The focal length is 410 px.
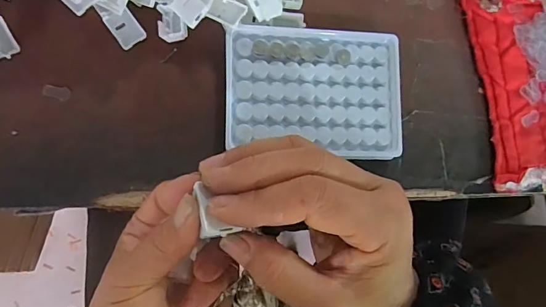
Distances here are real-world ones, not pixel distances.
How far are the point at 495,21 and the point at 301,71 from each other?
18.1 cm

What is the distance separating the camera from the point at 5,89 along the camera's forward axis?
29.0 centimetres

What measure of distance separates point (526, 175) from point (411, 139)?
0.101 m

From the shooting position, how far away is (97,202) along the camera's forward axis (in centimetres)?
29.0

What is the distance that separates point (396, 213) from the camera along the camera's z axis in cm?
19.0

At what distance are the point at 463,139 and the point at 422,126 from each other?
3.8 cm

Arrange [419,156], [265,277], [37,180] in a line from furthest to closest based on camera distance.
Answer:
[419,156] > [37,180] > [265,277]

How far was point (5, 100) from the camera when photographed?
290mm

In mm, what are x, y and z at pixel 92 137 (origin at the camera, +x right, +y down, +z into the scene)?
(-131, -12, 298)

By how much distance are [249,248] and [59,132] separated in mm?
184

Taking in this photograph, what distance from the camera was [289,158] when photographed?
0.189m

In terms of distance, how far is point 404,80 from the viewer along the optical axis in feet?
1.116

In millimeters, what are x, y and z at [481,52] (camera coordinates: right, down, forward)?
(176, -85, 348)

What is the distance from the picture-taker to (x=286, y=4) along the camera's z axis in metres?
0.326

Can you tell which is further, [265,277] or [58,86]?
[58,86]

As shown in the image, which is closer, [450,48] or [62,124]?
[62,124]

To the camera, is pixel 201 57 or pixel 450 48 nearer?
pixel 201 57

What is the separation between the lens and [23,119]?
293mm

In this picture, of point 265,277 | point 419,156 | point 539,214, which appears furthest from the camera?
point 539,214

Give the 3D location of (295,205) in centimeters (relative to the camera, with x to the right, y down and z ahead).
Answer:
(1.0, 2.2, 17.8)

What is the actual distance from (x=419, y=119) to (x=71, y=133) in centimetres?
26.8

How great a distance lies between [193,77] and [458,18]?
230mm

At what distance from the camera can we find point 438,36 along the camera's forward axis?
34.8 cm
